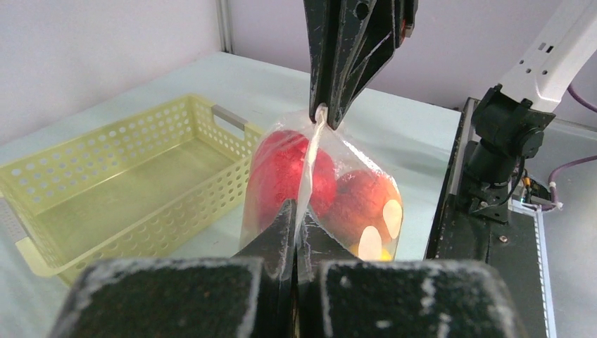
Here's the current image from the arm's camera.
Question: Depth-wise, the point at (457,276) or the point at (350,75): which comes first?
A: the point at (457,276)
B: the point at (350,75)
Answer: A: the point at (457,276)

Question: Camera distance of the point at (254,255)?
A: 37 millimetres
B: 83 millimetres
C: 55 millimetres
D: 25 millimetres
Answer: B: 83 millimetres

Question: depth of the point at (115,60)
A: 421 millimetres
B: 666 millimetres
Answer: B: 666 millimetres

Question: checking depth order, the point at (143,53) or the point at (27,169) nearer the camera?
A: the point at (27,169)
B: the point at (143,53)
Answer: A: the point at (27,169)

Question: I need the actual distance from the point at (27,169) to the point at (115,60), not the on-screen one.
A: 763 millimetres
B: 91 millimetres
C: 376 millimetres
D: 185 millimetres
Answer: C: 376 millimetres

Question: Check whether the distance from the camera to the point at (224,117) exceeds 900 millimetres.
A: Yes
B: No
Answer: B: No

